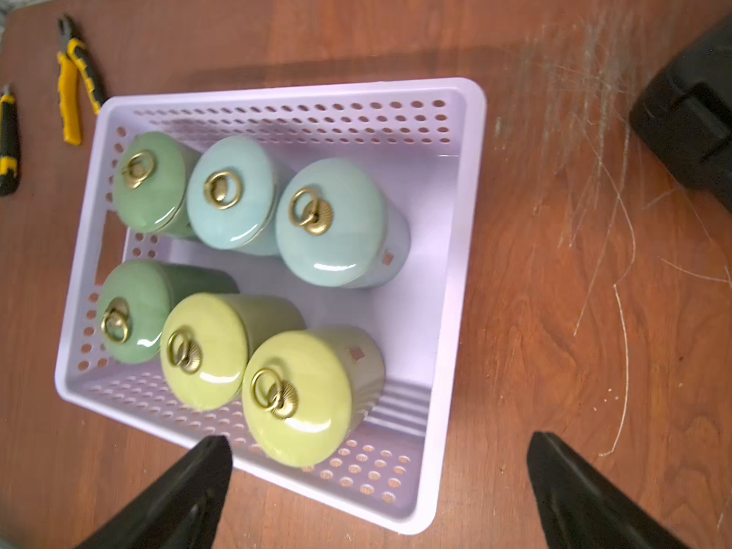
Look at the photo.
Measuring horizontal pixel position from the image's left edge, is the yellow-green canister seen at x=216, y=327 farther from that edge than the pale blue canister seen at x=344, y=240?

No.

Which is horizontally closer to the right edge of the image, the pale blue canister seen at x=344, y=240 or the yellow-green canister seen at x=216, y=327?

The pale blue canister.

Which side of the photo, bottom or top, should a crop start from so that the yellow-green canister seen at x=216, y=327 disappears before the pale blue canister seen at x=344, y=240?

Bottom.

